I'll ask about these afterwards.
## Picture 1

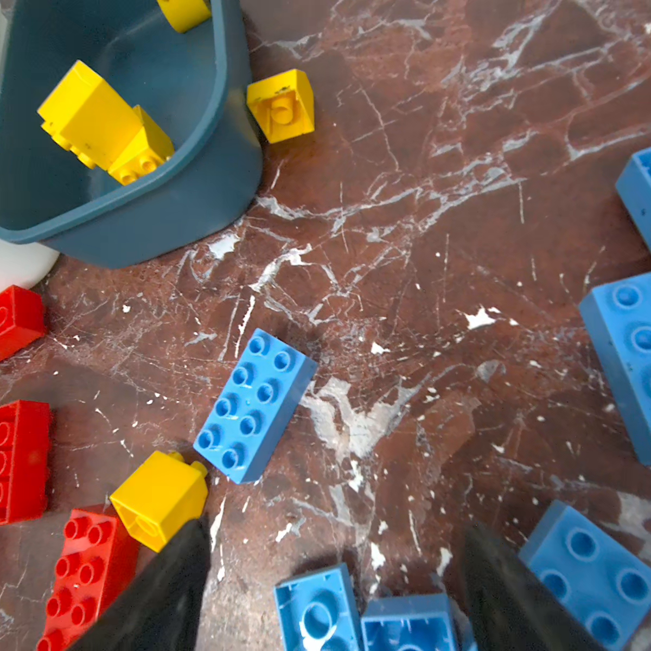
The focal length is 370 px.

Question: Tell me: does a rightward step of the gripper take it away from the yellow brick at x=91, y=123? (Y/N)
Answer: Y.

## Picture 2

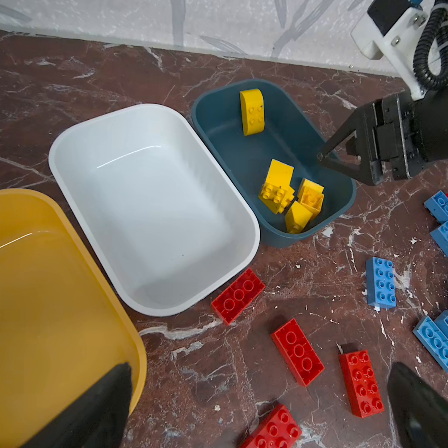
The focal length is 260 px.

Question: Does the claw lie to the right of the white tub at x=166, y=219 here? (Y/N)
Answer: Y.

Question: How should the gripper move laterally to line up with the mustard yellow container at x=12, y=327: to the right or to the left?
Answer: left

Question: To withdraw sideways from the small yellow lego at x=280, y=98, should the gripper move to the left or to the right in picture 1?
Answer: right

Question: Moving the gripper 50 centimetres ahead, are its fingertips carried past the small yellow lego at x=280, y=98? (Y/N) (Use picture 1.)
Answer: Y.

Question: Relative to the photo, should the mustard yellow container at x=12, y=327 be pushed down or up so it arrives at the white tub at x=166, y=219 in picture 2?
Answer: up

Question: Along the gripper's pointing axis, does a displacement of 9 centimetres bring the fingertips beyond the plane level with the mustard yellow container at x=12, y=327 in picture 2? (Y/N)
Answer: N.

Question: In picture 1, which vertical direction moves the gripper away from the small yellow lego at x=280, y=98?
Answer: down

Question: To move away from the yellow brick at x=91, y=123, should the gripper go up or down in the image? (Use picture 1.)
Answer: down

